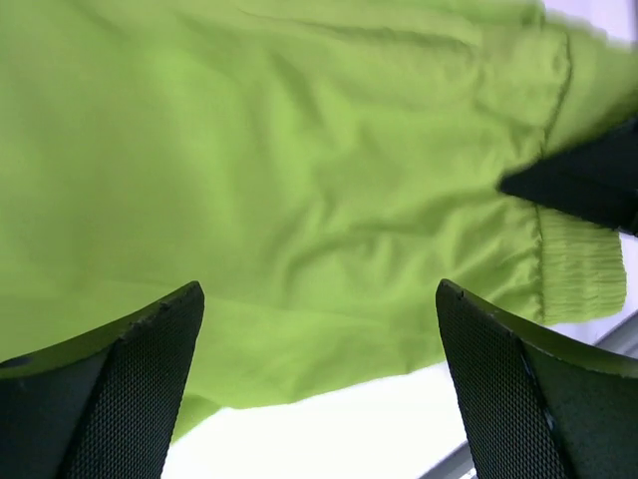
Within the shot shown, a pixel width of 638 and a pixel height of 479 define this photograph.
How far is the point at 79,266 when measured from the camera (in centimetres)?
22.1

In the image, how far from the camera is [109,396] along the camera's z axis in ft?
0.280

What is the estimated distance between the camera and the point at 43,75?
8.11 inches

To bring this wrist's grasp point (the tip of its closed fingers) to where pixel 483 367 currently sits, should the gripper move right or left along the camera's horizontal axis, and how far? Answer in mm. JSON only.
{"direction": "right", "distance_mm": 48}

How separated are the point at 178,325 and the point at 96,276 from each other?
128 millimetres

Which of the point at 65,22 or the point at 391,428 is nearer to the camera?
the point at 65,22

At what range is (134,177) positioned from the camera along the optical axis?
22.7 cm

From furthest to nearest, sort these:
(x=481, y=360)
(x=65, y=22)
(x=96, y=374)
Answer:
1. (x=65, y=22)
2. (x=481, y=360)
3. (x=96, y=374)

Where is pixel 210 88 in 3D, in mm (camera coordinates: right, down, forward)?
(-64, -93, 234)

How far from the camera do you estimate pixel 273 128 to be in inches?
9.81

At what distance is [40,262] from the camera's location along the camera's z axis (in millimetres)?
212

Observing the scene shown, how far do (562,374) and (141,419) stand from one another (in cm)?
9.8

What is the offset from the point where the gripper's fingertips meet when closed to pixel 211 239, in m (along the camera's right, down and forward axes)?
(-0.064, -0.019, 0.094)

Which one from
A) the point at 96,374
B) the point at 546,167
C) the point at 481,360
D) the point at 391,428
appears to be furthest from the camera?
the point at 391,428

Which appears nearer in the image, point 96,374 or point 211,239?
point 96,374

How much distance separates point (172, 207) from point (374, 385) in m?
0.206

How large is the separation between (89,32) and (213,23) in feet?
0.224

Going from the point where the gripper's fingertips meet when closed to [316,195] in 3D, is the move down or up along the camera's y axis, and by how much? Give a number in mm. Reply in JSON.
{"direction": "up", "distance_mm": 49}

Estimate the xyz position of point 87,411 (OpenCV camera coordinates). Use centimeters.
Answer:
(-4.6, 3.4, 7.8)

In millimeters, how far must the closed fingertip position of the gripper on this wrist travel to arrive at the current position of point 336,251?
123

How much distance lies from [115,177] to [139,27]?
86 millimetres

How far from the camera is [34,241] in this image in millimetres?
210

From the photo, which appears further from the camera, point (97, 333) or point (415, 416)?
point (415, 416)

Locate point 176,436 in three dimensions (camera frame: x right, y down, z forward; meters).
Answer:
(-0.088, 0.123, 0.245)

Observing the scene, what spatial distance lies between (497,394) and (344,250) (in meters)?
0.180

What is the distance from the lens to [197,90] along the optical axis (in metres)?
0.232

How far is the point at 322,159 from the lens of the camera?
10.38 inches
